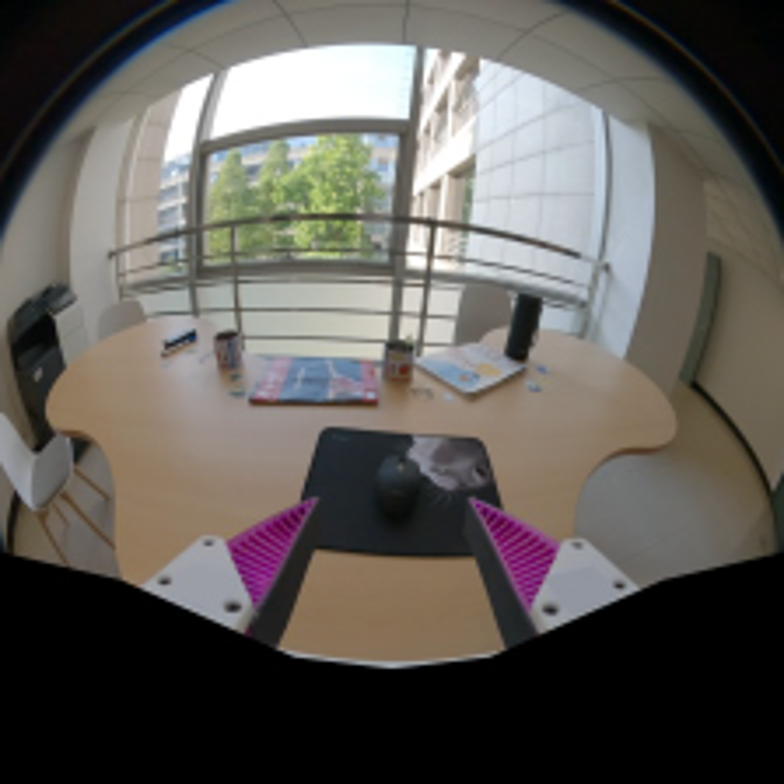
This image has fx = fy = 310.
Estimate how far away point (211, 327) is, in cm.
95.8
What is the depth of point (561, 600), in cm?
6.3
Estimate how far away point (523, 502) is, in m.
0.431
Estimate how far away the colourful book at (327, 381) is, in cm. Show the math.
Actual size ≈ 27.0 cm
Edge pixels: (260, 381), (376, 381)
Size in pixels = 376 − 260 = 116 px
Depth = focal length × actual size ÷ size in pixels = 310 × 27.0 ÷ 116 = 72.2 cm
